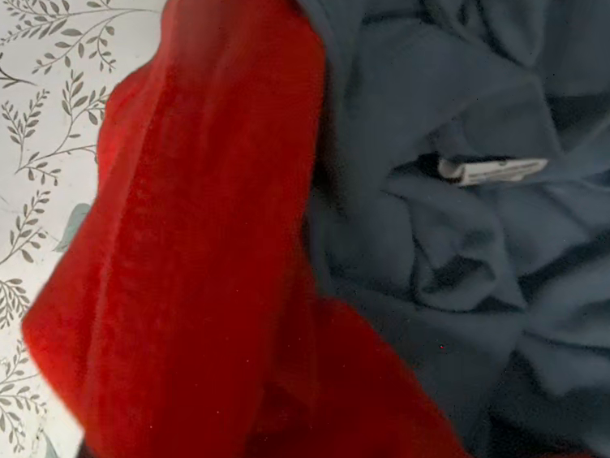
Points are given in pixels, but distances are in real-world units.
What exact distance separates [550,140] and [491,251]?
38 mm

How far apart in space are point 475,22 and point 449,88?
0.030 metres

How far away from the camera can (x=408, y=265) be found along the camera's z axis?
199 millimetres

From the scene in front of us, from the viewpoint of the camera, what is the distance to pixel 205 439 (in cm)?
7.8

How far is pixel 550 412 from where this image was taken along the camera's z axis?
0.225 metres

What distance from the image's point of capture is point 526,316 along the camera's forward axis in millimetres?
223

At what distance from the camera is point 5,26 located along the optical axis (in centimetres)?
31.1

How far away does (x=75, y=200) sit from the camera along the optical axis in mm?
295

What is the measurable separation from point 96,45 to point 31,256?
4.90 inches

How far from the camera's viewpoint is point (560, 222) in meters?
0.223

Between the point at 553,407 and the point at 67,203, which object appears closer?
the point at 553,407

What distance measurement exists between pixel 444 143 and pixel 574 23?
0.055m

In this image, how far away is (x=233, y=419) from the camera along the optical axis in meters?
0.082

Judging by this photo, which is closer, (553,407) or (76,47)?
(553,407)

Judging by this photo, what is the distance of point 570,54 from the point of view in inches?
7.90

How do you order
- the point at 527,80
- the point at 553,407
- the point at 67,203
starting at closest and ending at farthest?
the point at 527,80
the point at 553,407
the point at 67,203

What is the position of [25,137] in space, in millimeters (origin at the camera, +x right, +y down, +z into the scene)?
(-169, -50, 302)

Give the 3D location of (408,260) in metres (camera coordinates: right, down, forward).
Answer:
(0.031, 0.008, 0.199)

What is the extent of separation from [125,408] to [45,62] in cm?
29.2

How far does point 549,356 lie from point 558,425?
20 mm

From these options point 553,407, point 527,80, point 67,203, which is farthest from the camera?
point 67,203

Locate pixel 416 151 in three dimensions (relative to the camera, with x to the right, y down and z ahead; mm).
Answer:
(34, -25, 192)
